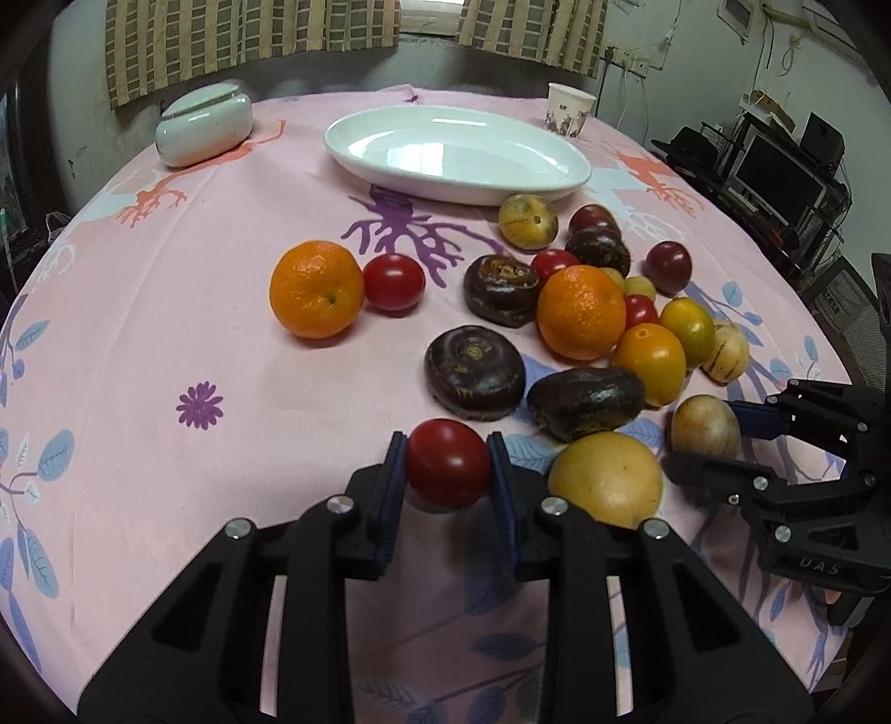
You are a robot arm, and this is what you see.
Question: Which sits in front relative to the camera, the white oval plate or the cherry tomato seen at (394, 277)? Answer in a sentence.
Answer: Of the white oval plate and the cherry tomato seen at (394, 277), nearest the camera position is the cherry tomato.

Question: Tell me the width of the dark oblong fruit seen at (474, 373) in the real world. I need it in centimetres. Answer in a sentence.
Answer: To grasp the dark oblong fruit seen at (474, 373), the gripper must open about 4.1 cm.

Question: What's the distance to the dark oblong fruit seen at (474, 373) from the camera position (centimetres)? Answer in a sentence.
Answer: The camera sees the dark oblong fruit seen at (474, 373) at a depth of 13.4 cm.

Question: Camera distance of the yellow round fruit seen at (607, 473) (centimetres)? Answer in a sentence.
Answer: The yellow round fruit seen at (607, 473) lies at roughly 10.2 cm from the camera.

